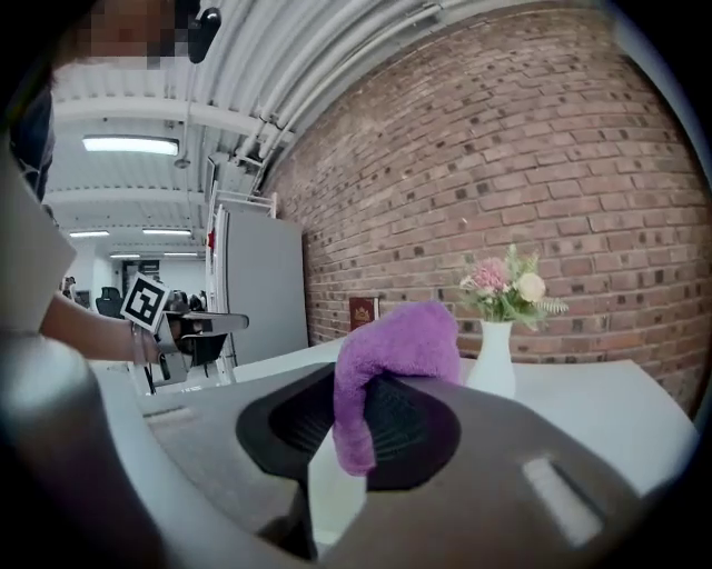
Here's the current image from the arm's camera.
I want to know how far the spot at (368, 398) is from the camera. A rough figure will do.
around 9 cm
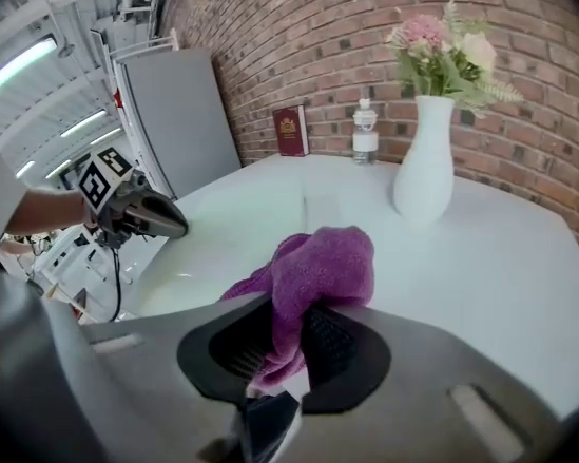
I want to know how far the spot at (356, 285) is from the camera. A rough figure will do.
around 9 cm
